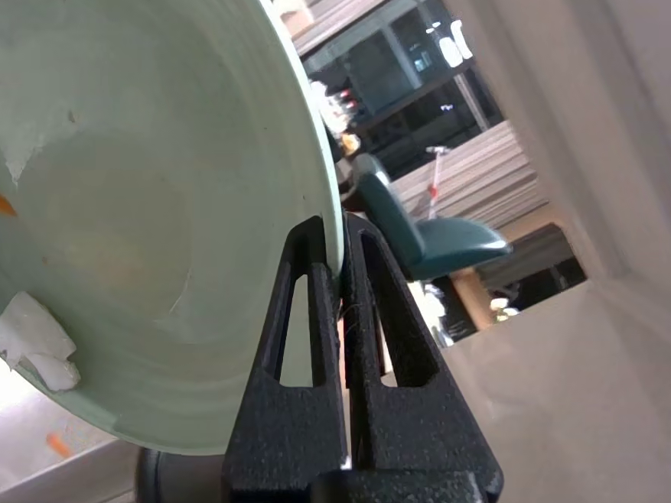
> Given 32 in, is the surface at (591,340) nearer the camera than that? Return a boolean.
True
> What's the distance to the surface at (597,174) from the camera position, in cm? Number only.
49
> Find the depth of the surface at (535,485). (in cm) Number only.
48
